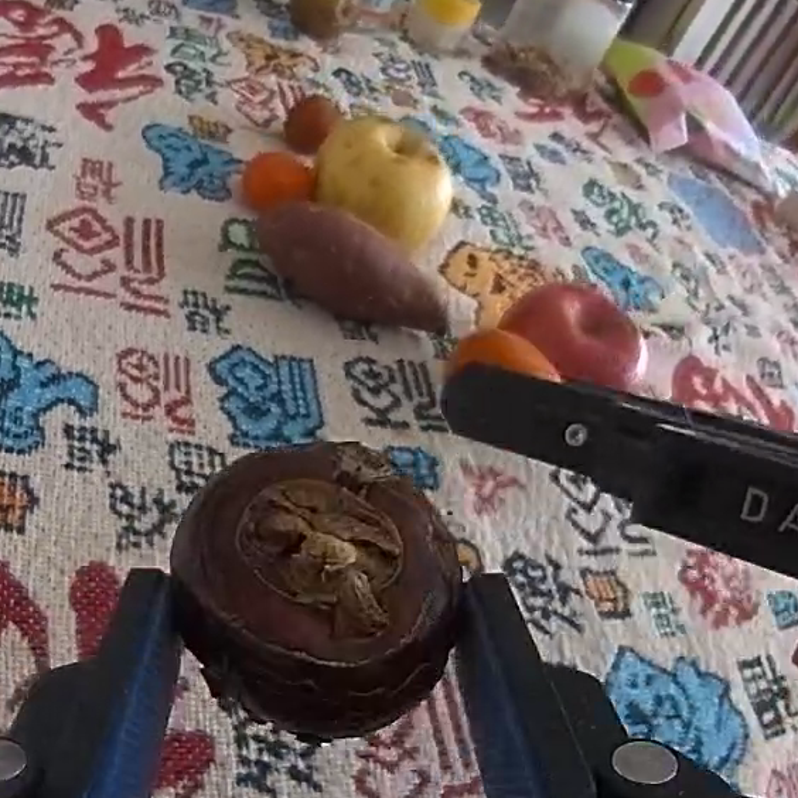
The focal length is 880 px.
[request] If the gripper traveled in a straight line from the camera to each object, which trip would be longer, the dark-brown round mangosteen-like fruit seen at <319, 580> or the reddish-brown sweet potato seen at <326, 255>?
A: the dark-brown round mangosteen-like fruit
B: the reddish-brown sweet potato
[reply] B
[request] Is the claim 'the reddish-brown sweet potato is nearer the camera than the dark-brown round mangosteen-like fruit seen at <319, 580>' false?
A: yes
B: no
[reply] A
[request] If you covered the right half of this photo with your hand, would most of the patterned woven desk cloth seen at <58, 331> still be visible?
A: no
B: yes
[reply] B
